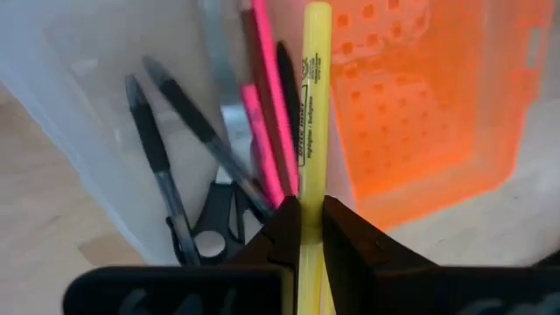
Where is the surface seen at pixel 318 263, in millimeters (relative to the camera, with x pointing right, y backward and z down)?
(13, -97, 36)

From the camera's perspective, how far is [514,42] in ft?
0.758

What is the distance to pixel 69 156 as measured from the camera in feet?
0.508

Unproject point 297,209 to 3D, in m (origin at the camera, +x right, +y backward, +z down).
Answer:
(0.005, -0.092, 0.016)

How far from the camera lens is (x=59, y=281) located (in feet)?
0.606

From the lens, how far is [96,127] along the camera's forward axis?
0.154 meters

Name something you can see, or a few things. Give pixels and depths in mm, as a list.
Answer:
- box [106,131]: 156 mm
- yellow highlighter pen [310,114]: 90 mm

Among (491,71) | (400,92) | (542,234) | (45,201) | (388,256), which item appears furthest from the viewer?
(542,234)

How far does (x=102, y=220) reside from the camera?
0.177 meters

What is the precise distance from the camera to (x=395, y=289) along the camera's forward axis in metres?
0.047

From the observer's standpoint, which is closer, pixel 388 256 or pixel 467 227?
pixel 388 256

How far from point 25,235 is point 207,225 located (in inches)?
4.08

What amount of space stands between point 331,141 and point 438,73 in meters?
0.100

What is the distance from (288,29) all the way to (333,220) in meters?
0.123

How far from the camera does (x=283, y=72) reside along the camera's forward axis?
0.168m

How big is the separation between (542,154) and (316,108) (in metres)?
0.375

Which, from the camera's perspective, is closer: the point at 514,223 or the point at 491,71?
the point at 491,71

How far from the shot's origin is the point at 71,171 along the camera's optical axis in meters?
0.159
